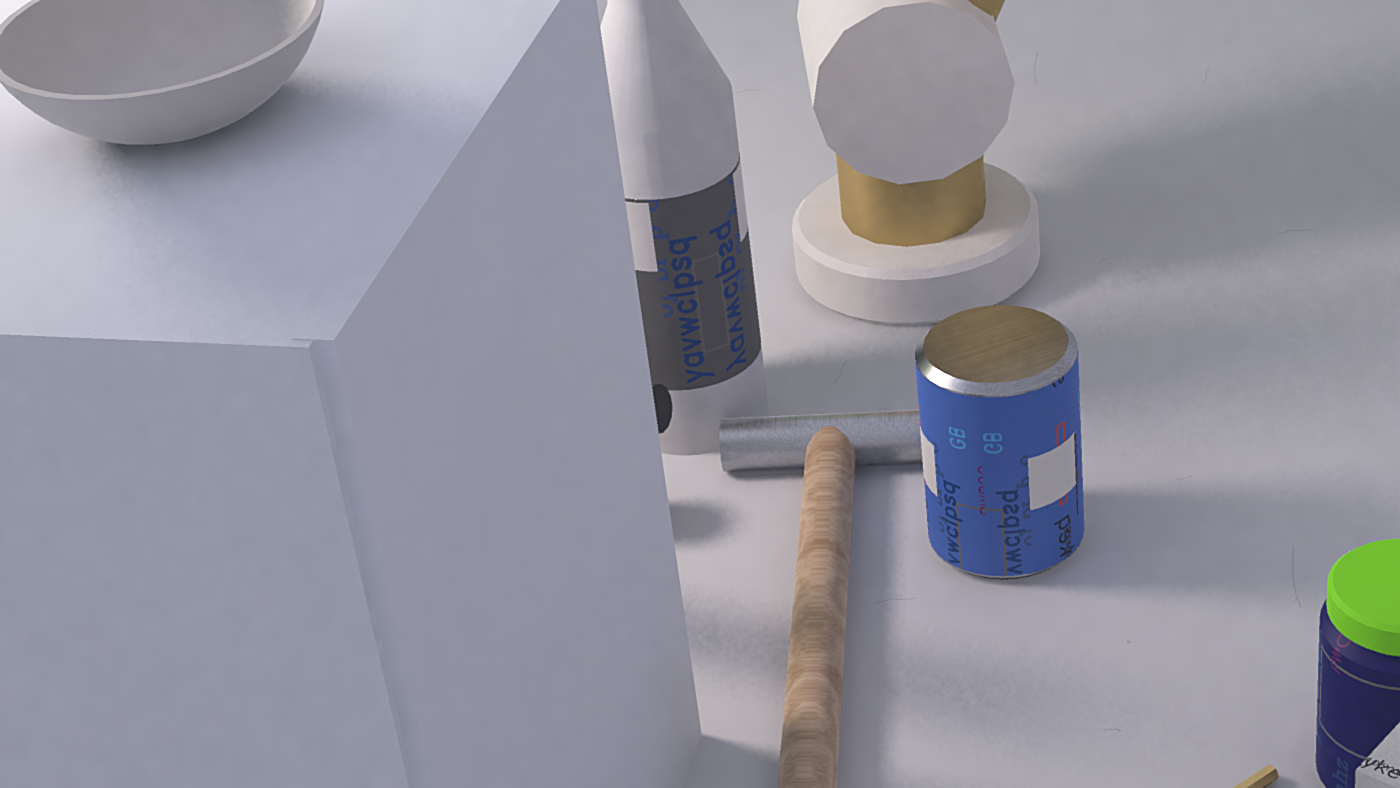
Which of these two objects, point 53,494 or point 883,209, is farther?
point 883,209

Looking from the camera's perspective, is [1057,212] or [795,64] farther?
[795,64]

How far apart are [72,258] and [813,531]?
1.646 ft

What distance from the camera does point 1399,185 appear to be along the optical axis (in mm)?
1465

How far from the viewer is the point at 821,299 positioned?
1.42m

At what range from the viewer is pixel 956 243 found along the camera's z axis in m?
1.40

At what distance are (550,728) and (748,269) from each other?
41.1 cm

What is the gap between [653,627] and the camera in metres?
1.05

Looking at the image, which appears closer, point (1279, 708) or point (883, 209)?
point (1279, 708)

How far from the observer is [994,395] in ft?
3.74

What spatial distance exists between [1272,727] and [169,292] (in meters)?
0.55

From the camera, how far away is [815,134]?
159.6 centimetres

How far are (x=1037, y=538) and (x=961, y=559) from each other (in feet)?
0.12

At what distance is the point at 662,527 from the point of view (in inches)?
41.64

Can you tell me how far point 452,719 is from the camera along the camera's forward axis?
2.720ft

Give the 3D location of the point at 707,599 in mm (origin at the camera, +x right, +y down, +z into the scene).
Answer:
(4, 97, 1213)

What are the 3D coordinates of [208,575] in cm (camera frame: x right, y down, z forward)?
(-15.0, 5.5, 78.2)
